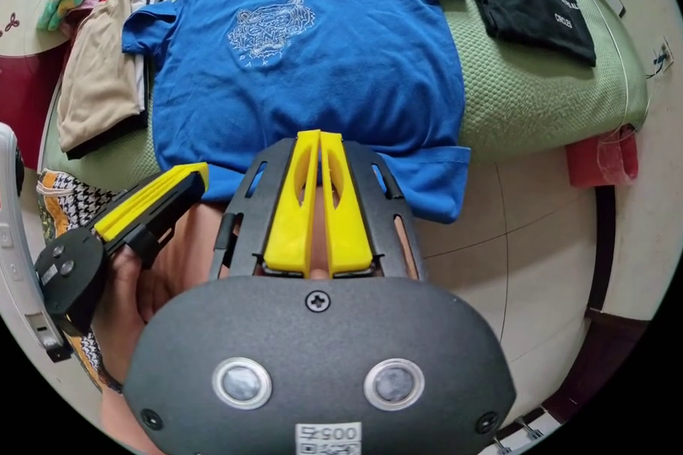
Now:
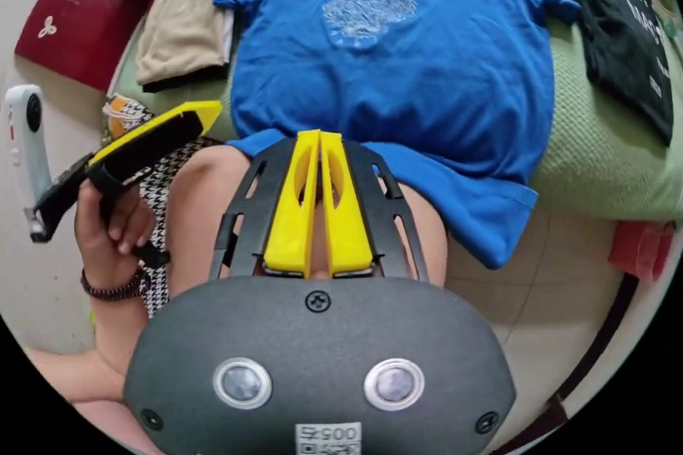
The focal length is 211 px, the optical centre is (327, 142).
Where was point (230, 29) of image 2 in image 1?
[142, 75]
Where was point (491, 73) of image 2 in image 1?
[395, 57]
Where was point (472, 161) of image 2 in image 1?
[400, 141]
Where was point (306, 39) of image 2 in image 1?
[216, 69]
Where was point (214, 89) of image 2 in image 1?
[136, 140]
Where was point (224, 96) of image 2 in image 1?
[147, 145]
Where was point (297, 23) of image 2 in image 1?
[206, 56]
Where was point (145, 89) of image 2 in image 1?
[69, 156]
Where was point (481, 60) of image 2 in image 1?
[383, 49]
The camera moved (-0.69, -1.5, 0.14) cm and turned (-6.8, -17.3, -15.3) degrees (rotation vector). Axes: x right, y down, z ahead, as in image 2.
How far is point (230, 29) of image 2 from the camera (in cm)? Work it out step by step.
In image 1: (142, 75)
Lens distortion: too large to triangulate
Depth ≈ 29.1 cm
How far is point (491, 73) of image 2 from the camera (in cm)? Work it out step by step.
In image 1: (395, 57)
Lens distortion: too large to triangulate
Depth ≈ 15.9 cm
